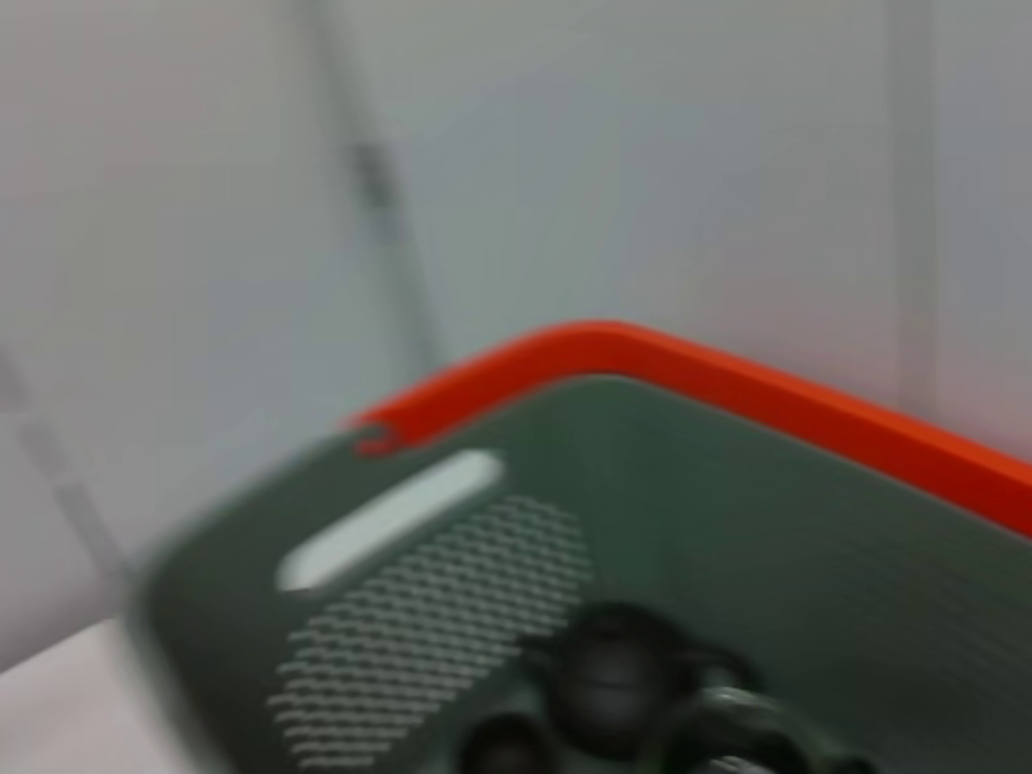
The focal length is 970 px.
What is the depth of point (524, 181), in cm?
53.6
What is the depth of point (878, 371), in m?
0.403
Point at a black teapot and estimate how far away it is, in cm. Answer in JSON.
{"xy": [615, 673], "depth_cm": 46.5}
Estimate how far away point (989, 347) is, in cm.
35.8
